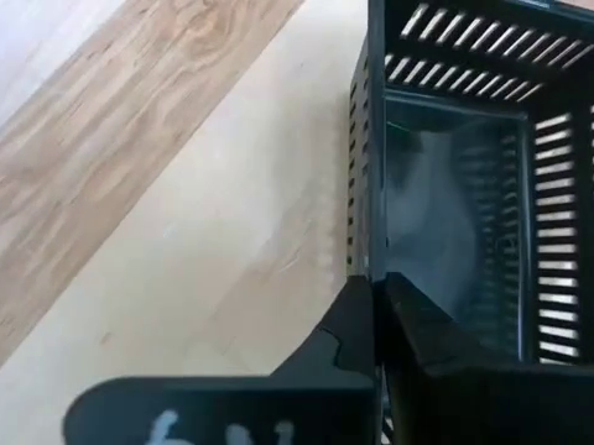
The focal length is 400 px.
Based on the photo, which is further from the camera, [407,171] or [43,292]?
[407,171]

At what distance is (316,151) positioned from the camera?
15.8 centimetres

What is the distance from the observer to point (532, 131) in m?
0.174

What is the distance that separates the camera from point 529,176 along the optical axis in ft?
0.566

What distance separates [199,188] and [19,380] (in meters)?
0.081

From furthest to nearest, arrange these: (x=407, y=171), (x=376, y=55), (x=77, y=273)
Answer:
1. (x=407, y=171)
2. (x=77, y=273)
3. (x=376, y=55)

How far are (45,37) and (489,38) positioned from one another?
0.153m

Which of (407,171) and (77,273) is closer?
(77,273)

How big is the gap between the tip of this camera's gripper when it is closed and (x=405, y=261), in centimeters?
5.7

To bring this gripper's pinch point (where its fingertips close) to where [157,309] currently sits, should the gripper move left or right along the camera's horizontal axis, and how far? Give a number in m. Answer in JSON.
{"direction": "left", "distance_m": 0.065}

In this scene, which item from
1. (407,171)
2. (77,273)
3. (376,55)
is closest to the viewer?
(376,55)

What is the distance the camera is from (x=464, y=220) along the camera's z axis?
16.7 centimetres

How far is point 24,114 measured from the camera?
13.5 cm

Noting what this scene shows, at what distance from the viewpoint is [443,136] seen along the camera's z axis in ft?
0.553

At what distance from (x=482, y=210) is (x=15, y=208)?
0.570 ft

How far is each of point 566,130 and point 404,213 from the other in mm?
77

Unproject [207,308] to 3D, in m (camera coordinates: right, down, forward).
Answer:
(-0.031, 0.030, 0.143)

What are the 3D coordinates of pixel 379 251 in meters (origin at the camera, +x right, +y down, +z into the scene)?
(0.021, 0.007, 0.102)

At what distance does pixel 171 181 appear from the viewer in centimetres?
14.4

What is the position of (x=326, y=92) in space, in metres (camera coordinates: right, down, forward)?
(0.012, -0.053, 0.161)

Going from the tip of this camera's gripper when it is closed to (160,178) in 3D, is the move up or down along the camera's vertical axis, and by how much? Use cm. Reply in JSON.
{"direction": "up", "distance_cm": 3.4}

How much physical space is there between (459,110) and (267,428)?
16.8 centimetres

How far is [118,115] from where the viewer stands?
0.466 ft

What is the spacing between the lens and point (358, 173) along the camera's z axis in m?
0.132

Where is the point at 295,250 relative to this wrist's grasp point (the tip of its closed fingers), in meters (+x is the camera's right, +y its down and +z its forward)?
(-0.018, -0.008, 0.044)

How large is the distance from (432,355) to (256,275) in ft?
0.305
